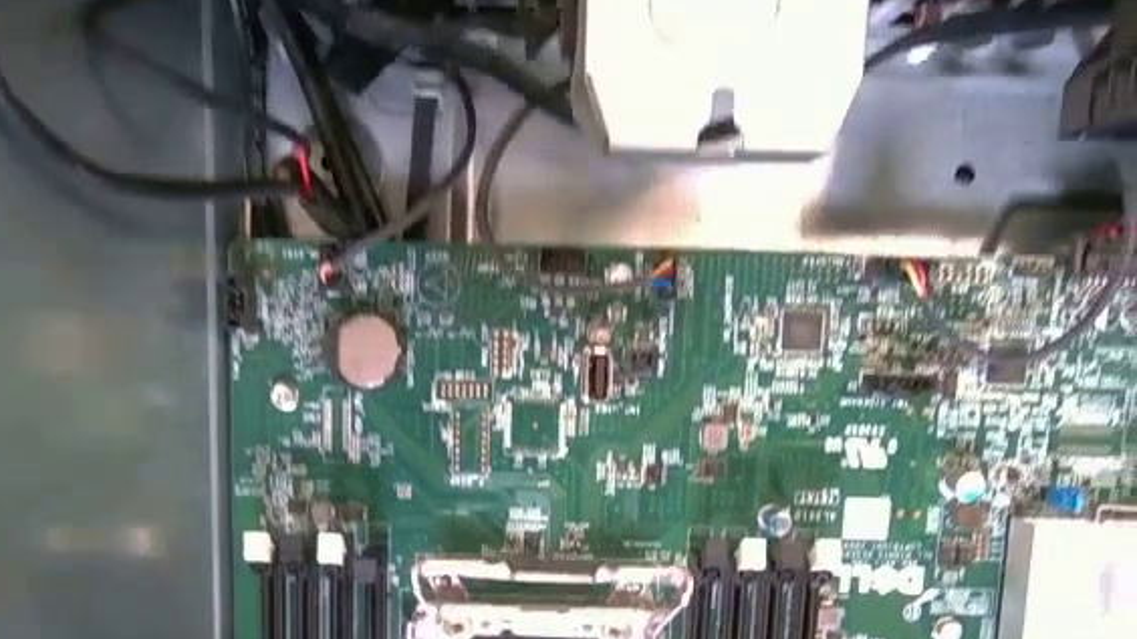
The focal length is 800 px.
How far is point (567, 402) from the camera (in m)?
0.225
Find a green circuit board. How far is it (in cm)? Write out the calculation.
Location: (529, 426)
Endpoints: (232, 517), (1008, 533)
Size in the image = √((1008 - 232)² + (533 - 517)²) = 776 px
Physical size ≈ 22.4 cm
Distance = focal length × physical size / size in the image = 800 × 22.4 / 776 = 23.1 cm
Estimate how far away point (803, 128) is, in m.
0.135
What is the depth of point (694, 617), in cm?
22.9
